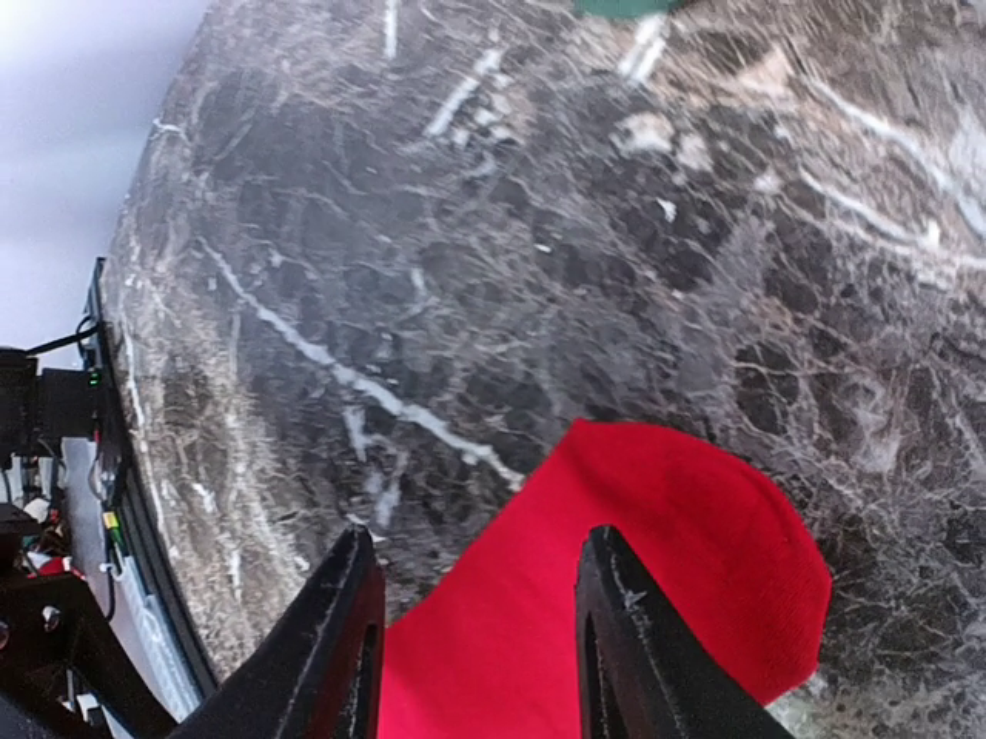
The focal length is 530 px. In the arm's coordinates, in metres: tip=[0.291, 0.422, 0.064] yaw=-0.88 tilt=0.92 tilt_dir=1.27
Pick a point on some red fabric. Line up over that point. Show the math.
Red fabric: at (481, 658)
Where the gripper would land: (599, 521)
Gap right in the picture: about -0.036 m
Gap up in the picture: about -0.043 m
Picture right, in the arm's axes = (cos(yaw), sin(yaw)) = (cos(-0.88), sin(-0.88)) = (0.637, -0.771)
Picture up, in the arm's axes = (-sin(yaw), cos(yaw)) = (0.771, 0.637)
Move = gap right * picture right + gap up * picture up = -0.036 * (0.637, -0.771) + (-0.043) * (0.771, 0.637) = (-0.056, 0.000) m
Goal = tip + move = (0.291, 0.422) + (-0.056, 0.000) = (0.235, 0.422) m
Length of the move = sqrt((-0.056)^2 + 0.000^2) = 0.056 m
Lined up already (within 0.02 m)? 0.056 >= 0.02, so no
